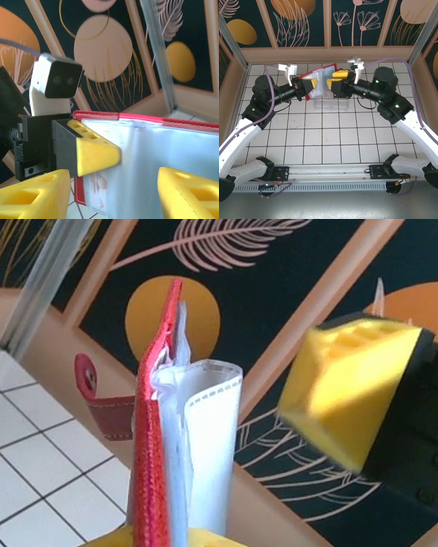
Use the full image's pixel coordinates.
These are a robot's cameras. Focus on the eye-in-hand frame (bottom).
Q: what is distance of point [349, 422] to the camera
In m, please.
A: around 0.170 meters
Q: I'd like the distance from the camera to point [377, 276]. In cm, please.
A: around 69.8 centimeters
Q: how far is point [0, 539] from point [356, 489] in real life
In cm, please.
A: around 51.8 centimeters
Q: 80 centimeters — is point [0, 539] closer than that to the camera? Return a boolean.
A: true
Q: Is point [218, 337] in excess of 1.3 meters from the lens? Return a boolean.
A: false
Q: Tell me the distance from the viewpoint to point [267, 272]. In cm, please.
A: around 74.6 centimeters
